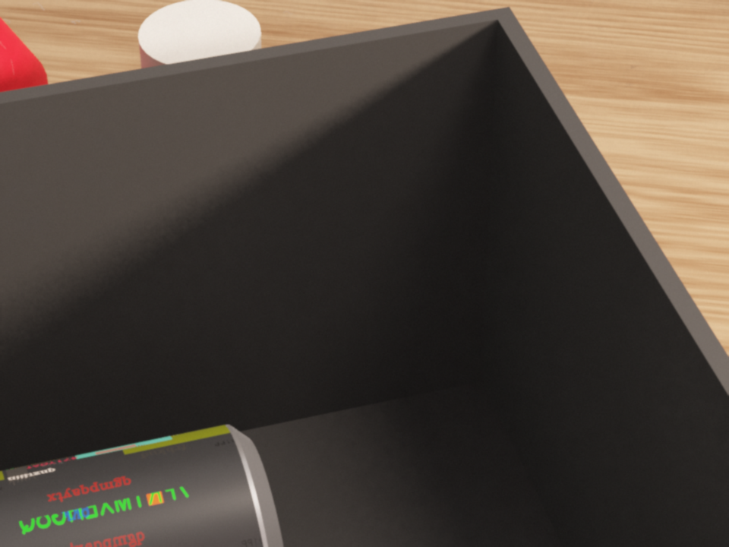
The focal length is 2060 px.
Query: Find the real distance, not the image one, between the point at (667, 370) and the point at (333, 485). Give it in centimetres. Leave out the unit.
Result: 14
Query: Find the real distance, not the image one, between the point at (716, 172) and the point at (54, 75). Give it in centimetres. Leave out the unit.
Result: 22
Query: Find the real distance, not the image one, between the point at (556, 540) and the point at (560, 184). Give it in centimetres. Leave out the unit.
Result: 10
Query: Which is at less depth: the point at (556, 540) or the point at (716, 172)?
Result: point at (556, 540)
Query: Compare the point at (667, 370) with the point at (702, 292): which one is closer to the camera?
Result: point at (667, 370)
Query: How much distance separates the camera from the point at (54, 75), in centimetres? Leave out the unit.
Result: 68
